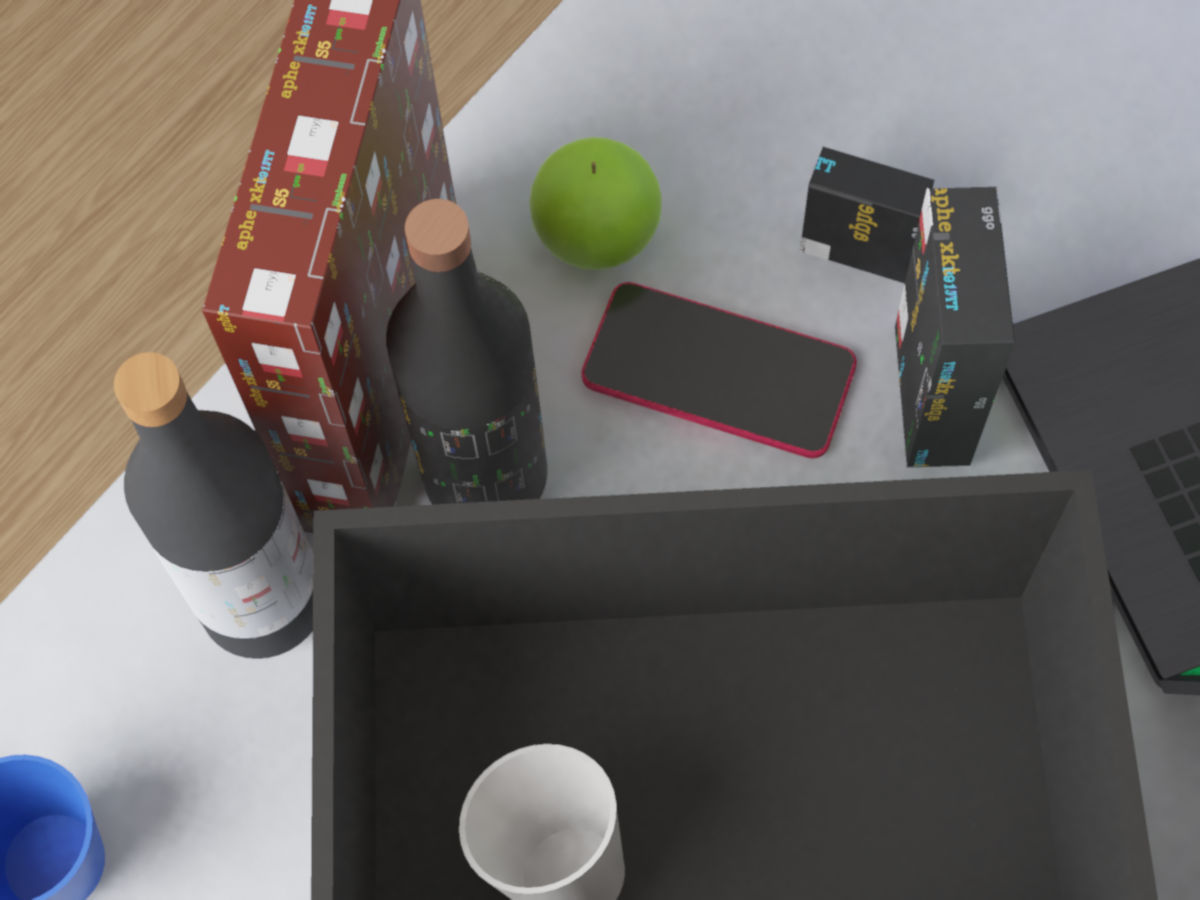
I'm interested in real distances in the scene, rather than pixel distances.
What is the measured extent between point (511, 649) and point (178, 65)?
1352 millimetres

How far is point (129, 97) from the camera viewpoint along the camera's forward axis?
7.680ft

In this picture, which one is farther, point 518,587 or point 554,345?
point 554,345

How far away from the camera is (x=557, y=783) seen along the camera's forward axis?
43.41 inches

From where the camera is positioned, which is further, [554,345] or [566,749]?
[554,345]

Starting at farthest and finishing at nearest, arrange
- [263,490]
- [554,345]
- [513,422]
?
[554,345] > [513,422] > [263,490]

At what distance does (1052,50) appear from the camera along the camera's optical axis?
1358 millimetres

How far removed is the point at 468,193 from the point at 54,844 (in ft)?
1.563

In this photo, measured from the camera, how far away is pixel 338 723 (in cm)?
103.2

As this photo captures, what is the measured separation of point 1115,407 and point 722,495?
1.031 ft

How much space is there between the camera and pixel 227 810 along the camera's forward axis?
117.1 centimetres

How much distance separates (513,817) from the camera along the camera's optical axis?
1108mm

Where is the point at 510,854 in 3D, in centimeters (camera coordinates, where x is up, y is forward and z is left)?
(-21.8, 111.0, 4.8)

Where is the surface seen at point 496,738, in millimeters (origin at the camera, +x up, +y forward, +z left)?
(-165, 1180, 59)

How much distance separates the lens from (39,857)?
1.159m

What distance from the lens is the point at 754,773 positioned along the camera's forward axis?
1.169 metres

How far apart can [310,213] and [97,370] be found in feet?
4.202

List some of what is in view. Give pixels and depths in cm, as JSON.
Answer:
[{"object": "box", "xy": [330, 248], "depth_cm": 98.1}]
